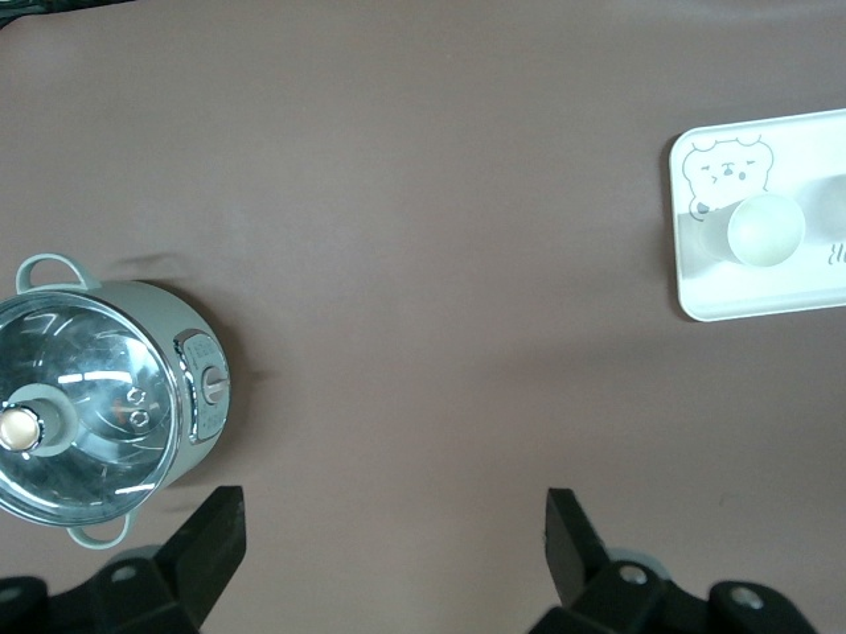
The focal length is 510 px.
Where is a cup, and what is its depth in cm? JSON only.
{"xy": [766, 229], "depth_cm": 52.7}
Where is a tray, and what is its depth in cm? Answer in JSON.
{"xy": [740, 297], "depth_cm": 60.0}
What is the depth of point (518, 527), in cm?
64.6
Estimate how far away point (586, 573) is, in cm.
11.3
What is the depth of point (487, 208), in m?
0.602
